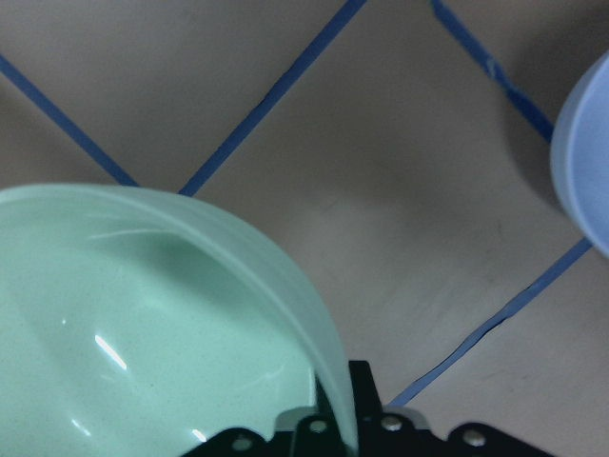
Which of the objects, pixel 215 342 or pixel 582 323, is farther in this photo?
pixel 582 323

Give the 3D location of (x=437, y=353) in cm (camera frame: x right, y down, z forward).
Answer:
(10.4, 9.8, 35.2)

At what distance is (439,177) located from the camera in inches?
12.72

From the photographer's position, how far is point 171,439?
19.8 cm

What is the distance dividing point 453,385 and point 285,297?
0.258 meters

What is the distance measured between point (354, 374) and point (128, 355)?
0.108 meters

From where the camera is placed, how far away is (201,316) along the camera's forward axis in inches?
7.68

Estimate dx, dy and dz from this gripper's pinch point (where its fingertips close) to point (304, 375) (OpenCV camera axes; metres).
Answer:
(-0.014, 0.004, 0.027)

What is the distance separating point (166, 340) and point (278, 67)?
0.686 ft

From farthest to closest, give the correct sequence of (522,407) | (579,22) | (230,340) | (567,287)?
(522,407)
(567,287)
(579,22)
(230,340)

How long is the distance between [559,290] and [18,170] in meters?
0.426

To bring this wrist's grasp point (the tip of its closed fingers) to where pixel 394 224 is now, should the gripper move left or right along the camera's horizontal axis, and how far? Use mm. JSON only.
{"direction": "right", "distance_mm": 53}

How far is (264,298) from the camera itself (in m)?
0.153

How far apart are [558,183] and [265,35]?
0.218 metres

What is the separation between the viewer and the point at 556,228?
12.72 inches

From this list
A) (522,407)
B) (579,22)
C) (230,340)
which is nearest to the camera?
(230,340)

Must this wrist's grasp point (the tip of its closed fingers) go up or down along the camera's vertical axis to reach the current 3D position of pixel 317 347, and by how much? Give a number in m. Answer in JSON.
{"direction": "up", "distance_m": 0.021}

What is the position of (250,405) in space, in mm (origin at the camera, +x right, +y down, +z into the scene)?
(-25, 78, 196)

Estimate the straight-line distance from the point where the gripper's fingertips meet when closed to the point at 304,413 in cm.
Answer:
3.4

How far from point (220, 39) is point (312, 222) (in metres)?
0.147

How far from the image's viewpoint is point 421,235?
1.092 feet

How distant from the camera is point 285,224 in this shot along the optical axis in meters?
0.338

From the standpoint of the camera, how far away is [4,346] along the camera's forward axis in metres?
0.176

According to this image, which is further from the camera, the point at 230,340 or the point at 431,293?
the point at 431,293

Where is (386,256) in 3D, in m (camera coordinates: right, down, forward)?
(0.061, 0.020, 0.338)

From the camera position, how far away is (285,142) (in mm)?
326
